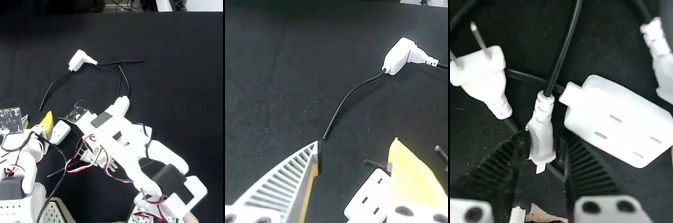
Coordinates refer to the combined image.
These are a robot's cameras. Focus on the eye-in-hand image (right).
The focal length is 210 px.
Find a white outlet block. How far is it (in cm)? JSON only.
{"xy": [623, 125], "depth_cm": 10.0}
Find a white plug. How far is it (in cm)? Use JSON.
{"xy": [540, 132], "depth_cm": 11.5}
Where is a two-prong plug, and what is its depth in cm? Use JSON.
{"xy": [479, 74], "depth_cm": 9.7}
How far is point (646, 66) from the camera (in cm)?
10.2
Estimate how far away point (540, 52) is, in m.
0.100
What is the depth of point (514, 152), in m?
0.109
